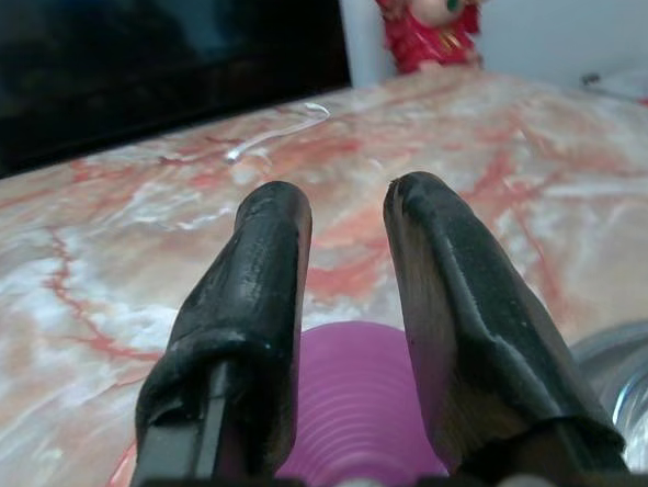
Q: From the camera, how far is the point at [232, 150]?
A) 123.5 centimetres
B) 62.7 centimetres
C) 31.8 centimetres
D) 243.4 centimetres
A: B) 62.7 centimetres
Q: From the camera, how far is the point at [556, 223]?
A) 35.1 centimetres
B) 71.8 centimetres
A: A) 35.1 centimetres
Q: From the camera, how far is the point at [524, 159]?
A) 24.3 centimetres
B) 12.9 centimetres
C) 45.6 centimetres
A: C) 45.6 centimetres
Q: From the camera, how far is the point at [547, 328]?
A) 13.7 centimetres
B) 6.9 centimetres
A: B) 6.9 centimetres
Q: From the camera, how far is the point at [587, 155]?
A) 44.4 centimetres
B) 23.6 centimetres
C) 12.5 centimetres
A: A) 44.4 centimetres
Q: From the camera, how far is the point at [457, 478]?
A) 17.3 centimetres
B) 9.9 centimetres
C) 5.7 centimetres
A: C) 5.7 centimetres
